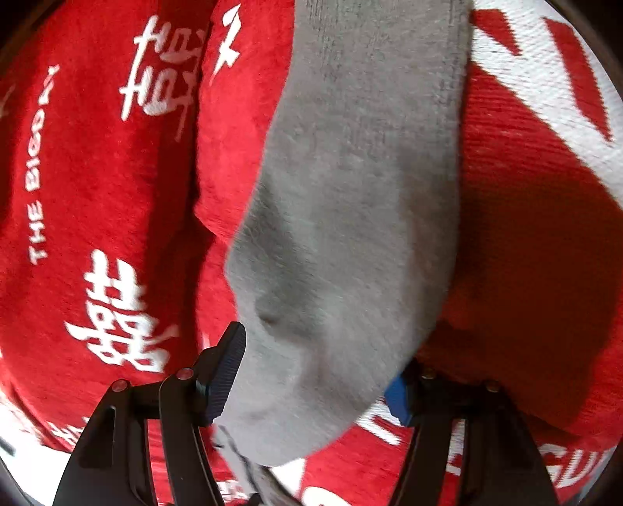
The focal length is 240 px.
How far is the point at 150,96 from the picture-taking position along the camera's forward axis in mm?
197

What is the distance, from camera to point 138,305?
0.901 feet

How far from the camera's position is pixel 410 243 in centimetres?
8.1

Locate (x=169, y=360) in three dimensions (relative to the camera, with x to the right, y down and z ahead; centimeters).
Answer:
(-23.5, 16.6, 34.4)

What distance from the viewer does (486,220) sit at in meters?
0.065

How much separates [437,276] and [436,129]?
53 mm

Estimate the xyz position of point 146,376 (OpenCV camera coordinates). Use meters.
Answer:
(-0.281, 0.197, 0.321)

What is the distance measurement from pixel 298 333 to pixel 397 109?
4.77 inches

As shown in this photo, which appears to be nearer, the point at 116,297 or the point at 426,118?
the point at 426,118

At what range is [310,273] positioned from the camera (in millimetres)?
121

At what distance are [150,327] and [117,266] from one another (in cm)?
10.5

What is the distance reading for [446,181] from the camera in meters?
0.069

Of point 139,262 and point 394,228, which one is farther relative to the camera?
point 139,262

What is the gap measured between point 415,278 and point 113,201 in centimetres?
33.4

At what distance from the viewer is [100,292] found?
0.258 meters

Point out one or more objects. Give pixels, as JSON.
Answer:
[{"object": "sleeve", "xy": [350, 194]}]

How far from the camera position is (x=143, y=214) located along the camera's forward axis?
0.249m

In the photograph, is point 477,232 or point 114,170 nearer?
point 477,232
